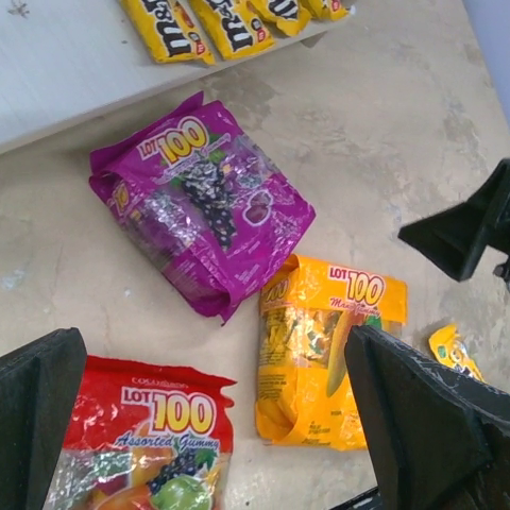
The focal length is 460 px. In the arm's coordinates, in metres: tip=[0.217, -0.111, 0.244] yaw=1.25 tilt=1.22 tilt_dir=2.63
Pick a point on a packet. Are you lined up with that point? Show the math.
Packet: pixel (322, 298)
Where the gripper would land if lowered vertically: (106, 377)
Gap right in the image ≈ 0.177 m
Gap up in the image ≈ 0.076 m
Image right, in the arm's axes = (cos(yaw), sin(yaw)) = (cos(1.25), sin(1.25)) = (0.315, 0.949)
Image up, in the arm's axes = (-sin(yaw), cos(yaw)) = (-0.949, 0.315)
Move = gap right × image right + gap up × image up = 0.177 × (0.315, 0.949) + 0.076 × (-0.949, 0.315) = (-0.016, 0.192) m
Goal = tip + move = (0.217, -0.111) + (-0.016, 0.192) = (0.201, 0.081) m
Distance to move = √((-0.016)² + 0.192²) = 0.193 m
Lined up (within 0.02 m)? 0.193 ≥ 0.02, so no
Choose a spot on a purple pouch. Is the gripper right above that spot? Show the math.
Purple pouch: pixel (206, 206)
Where the gripper would land if lowered vertically: (106, 377)
Gap right in the image ≈ 0.074 m
Gap up in the image ≈ 0.146 m
Image right, in the arm's axes = (cos(yaw), sin(yaw)) = (cos(1.25), sin(1.25)) = (0.315, 0.949)
Image up, in the arm's axes = (-sin(yaw), cos(yaw)) = (-0.949, 0.315)
Move = gap right × image right + gap up × image up = 0.074 × (0.315, 0.949) + 0.146 × (-0.949, 0.315) = (-0.115, 0.116) m
Goal = tip + move = (0.217, -0.111) + (-0.115, 0.116) = (0.102, 0.005) m
Distance to move = √((-0.115)² + 0.116²) = 0.163 m
Lined up (within 0.02 m)? 0.163 ≥ 0.02, so no
